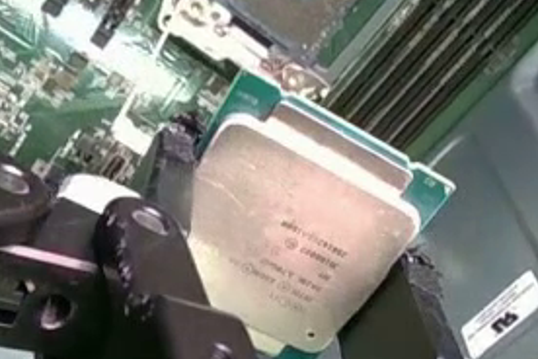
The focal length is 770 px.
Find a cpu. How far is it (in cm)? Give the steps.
Position in the image: (303, 233)
Edge pixels: (193, 172), (380, 281)
Size in the image = √((380 − 193)² + (281 − 172)²) = 216 px
True size ≈ 4.3 cm
Distance = focal length × true size / size in the image = 770 × 4.3 / 216 = 15.3 cm
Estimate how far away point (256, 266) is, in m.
0.153
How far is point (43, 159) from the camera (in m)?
0.333
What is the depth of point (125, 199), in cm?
11.9
